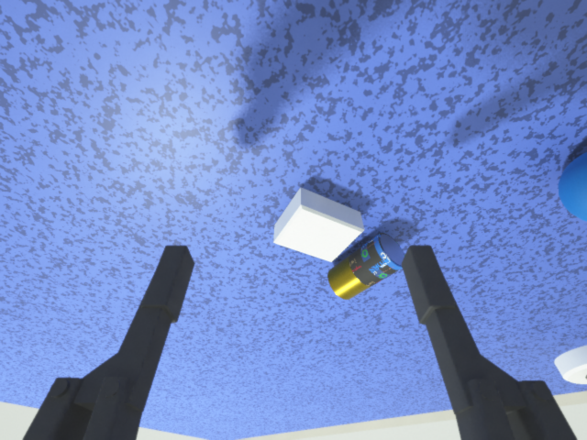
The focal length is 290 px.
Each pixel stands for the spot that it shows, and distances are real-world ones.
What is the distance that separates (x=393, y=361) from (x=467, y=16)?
0.367 metres

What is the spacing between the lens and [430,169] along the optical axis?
0.159 metres

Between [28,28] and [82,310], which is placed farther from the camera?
[82,310]

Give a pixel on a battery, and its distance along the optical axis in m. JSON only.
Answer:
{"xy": [366, 267], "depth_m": 0.187}

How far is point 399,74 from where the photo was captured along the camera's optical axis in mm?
125

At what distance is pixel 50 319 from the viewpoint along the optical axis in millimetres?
287

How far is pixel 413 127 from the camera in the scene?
0.466 ft

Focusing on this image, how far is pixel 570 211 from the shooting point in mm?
149

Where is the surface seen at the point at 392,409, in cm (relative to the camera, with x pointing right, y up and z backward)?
(18.3, -35.2, -53.8)

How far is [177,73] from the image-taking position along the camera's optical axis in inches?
4.91

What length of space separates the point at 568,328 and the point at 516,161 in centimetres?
25.9

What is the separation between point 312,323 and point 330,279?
104 mm

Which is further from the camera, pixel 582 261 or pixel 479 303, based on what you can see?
pixel 479 303

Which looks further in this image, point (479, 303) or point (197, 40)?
point (479, 303)

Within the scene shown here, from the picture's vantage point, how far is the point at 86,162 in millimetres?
157

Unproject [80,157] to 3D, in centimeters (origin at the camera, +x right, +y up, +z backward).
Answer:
(-11.4, 3.4, -15.5)

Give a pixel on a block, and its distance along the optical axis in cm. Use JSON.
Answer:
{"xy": [317, 225], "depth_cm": 16.5}

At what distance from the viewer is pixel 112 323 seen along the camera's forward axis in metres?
0.292

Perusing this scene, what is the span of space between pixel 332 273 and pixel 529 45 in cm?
15.7
